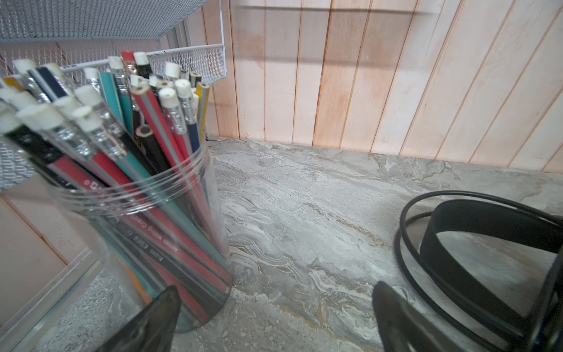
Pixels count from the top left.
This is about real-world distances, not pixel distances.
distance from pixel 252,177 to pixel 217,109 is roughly 9.1 inches
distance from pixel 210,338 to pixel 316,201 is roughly 8.1 inches
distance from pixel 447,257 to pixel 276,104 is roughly 15.3 inches
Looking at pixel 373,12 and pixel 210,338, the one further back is pixel 373,12.
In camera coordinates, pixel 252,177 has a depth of 13.8 inches.
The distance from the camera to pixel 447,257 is 7.2 inches.
